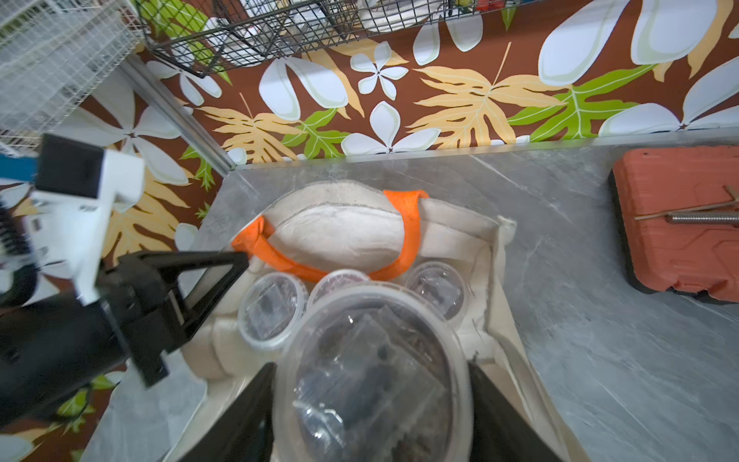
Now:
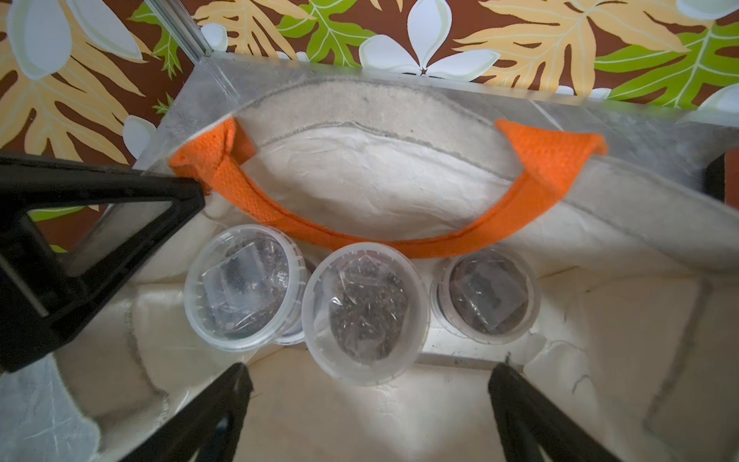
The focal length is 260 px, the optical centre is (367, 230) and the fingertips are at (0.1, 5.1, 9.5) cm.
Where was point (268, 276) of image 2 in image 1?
[285, 301]
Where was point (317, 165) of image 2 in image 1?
[311, 230]
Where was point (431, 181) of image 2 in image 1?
[374, 225]
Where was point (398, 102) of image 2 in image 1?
[343, 188]
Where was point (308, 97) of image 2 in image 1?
[299, 196]
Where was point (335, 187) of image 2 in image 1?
[325, 242]
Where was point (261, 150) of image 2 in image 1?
[277, 228]
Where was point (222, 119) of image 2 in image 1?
[256, 217]
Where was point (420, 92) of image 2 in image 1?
[352, 183]
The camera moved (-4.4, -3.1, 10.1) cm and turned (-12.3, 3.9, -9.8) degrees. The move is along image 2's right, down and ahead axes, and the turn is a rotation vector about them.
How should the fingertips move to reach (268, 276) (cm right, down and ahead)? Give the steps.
Same point in image 1: (285, 301)
Lens distortion: small, but non-square pixels can throw off triangulation
Estimated depth ≈ 15.4 cm
Right of the camera ≈ -5.9 cm
Down from the camera ≈ 2.5 cm
Offset = (right, down, depth) - fingertips = (-5.9, 2.5, 15.4) - (0.1, 5.1, 9.5) = (-6.0, -2.6, 5.9) cm
Would closing now pinch that exact spot? no
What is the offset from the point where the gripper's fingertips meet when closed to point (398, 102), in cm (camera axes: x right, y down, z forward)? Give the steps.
Same point in image 1: (343, 188)
Lens distortion: small
Corrected for the turn = (343, 188) rotated by (12.3, -3.9, 9.8) degrees = (336, 122)
Parallax in x = 336 - 398 = -62 px
Pixels from centre = 336 - 367 = -31 px
Depth = (focal length · move right - pixels from centre · move ahead) / parallax = (260 · (-4.4) - (-31) · 10.1) / (-62) = (-1144 - (-313.1)) / (-62) = -830.9 / (-62) = 13.4 cm
Right of the camera ≈ 1.6 cm
Down from the camera ≈ -6.1 cm
Offset = (right, down, depth) - fingertips = (1.6, -6.1, 13.4) - (0.1, 5.1, 9.5) = (1.5, -11.2, 3.9) cm
Would closing now pinch that exact spot? no
